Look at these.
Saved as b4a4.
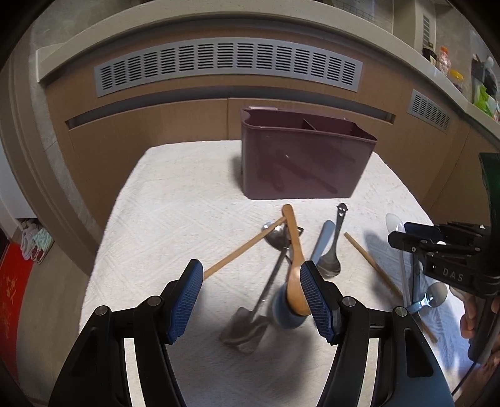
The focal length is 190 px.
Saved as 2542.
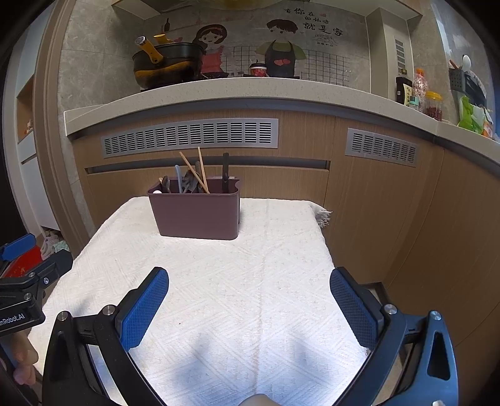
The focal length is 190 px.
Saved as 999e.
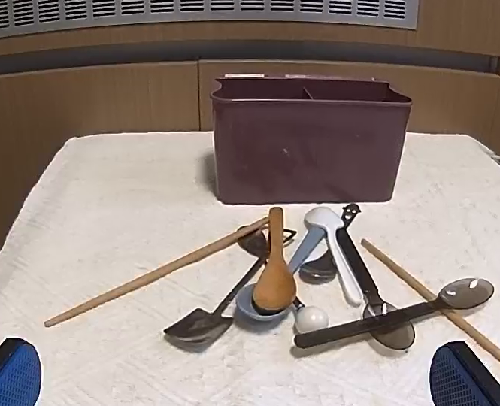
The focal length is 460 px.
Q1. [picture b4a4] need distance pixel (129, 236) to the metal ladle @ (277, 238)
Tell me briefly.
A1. That's roughly 7.1 inches.

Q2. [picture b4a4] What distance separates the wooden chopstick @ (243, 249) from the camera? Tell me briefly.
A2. Looks like 8.1 inches.

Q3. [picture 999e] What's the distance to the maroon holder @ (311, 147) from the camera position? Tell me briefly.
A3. That's 16.5 inches.

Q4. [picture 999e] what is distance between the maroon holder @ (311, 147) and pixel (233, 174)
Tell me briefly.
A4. Estimated: 2.9 inches.

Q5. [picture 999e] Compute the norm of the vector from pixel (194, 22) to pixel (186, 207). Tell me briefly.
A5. The distance is about 10.2 inches.

